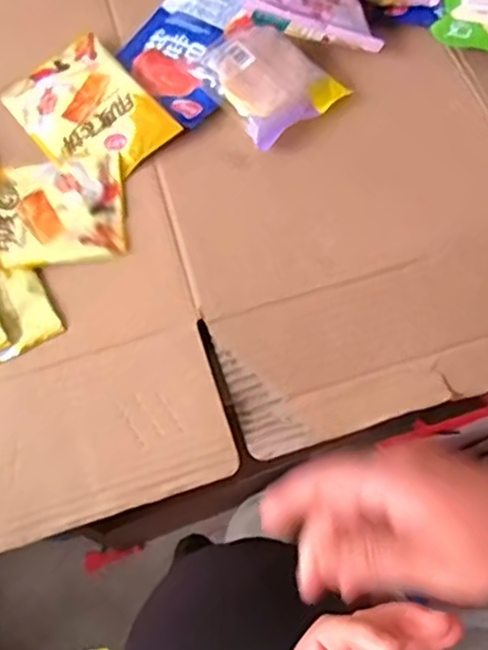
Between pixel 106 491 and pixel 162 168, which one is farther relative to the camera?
pixel 162 168

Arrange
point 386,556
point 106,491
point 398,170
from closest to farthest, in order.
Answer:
point 386,556
point 106,491
point 398,170

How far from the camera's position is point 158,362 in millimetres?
492

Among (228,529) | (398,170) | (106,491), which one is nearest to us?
(106,491)

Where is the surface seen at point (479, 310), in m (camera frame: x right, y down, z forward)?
(0.181, -0.011, 0.499)

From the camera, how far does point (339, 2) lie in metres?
0.567

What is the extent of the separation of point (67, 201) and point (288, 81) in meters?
0.207

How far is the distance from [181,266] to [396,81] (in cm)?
25.1

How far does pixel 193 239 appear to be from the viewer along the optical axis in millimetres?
524

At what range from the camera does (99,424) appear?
491mm

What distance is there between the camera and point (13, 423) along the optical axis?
492 millimetres

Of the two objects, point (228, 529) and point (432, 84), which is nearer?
point (432, 84)

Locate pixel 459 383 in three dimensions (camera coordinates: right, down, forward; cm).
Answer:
(16.0, 4.3, 48.5)

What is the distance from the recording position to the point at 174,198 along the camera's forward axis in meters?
0.543

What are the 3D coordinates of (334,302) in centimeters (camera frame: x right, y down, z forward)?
(6.9, -1.7, 49.9)

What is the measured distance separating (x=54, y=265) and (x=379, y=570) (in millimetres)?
344

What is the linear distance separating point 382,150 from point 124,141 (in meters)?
0.218

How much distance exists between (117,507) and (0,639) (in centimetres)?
51.1

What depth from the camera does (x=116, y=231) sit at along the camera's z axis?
53.6cm

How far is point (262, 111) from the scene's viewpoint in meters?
0.559

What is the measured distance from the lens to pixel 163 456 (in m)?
0.480

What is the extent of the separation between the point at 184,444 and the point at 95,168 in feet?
0.804
